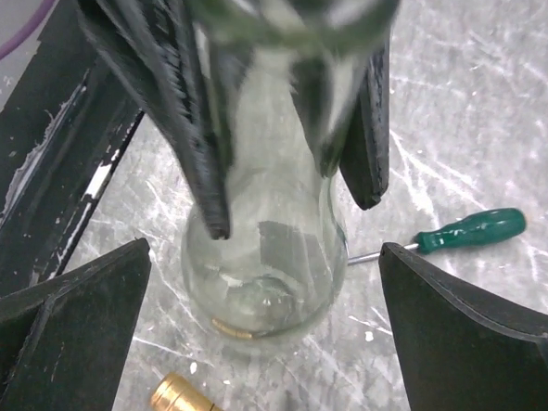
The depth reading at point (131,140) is 0.368 m.
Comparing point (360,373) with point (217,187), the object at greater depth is point (360,373).
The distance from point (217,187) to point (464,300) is 0.060 m.
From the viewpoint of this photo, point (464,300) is 0.089 m away.
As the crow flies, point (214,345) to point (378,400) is 0.136 m.
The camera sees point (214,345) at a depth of 0.324 m.
